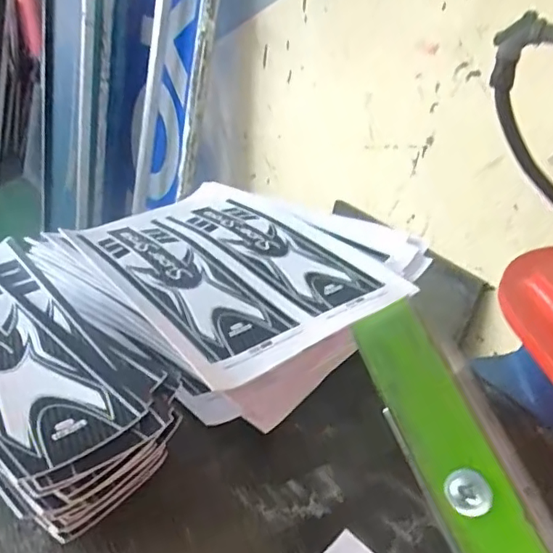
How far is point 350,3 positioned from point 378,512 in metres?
1.114

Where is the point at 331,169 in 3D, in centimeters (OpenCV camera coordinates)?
(14.6, -28.5, 148.0)

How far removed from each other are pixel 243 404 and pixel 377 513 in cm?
12.7

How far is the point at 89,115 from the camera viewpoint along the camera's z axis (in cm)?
231.5

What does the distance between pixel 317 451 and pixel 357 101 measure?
3.274 feet

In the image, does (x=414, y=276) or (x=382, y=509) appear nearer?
(x=382, y=509)

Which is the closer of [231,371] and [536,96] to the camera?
[231,371]

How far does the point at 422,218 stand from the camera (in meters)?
1.208

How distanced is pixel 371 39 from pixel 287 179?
571 mm

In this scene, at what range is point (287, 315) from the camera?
506mm

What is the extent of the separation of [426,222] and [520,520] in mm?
1129

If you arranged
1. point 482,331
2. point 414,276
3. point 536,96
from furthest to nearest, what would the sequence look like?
point 482,331, point 536,96, point 414,276

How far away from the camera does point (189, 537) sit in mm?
369

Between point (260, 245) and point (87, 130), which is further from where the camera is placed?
point (87, 130)

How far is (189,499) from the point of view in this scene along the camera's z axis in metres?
0.392

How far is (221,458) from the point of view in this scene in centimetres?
42.2

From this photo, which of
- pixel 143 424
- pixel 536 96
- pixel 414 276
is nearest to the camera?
pixel 143 424

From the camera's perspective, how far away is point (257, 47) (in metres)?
1.593

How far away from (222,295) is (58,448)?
0.210 metres

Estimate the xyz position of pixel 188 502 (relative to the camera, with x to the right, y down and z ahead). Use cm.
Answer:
(-6.2, 15.8, 39.0)

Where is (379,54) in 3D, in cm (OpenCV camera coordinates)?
(22.8, -49.1, 122.8)

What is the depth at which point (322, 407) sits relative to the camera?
0.479m

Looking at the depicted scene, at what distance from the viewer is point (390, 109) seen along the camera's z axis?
1.175 m
